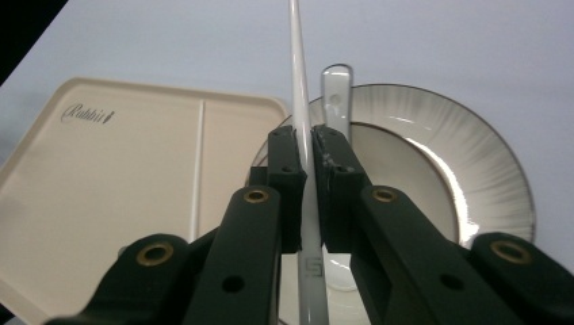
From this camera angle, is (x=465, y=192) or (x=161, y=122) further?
(x=161, y=122)

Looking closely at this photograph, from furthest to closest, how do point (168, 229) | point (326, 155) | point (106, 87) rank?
point (106, 87)
point (168, 229)
point (326, 155)

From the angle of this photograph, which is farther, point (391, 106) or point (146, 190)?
point (146, 190)

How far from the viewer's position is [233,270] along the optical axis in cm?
5.4

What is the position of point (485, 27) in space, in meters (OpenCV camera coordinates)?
(0.169, -0.115, 0.249)

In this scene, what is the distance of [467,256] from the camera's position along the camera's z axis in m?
0.063

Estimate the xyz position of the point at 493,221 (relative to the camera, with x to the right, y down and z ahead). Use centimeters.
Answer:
(12.5, 3.6, 17.6)

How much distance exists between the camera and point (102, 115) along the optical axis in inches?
14.78

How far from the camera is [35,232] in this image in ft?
1.080

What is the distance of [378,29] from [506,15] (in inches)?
4.11

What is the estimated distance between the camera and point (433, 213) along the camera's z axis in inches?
5.97

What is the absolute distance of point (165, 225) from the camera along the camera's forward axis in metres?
0.268

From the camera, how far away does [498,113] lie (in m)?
0.217

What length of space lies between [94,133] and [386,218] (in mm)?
402

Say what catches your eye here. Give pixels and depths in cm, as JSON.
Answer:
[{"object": "spoon handle", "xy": [336, 95], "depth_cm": 16.6}]

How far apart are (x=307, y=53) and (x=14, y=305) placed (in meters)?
0.384

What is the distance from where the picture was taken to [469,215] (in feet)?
0.609

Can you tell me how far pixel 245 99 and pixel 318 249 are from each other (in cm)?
22.9
